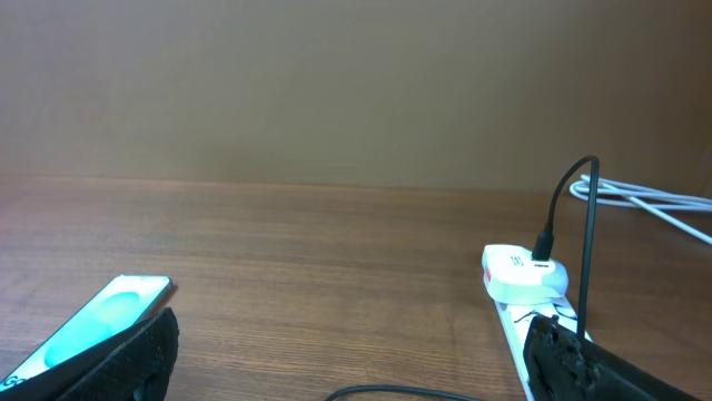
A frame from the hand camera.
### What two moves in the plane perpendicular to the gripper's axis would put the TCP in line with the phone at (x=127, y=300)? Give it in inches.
9.1 in to the left, then 6.8 in down

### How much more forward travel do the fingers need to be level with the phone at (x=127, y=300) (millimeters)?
About 216 mm

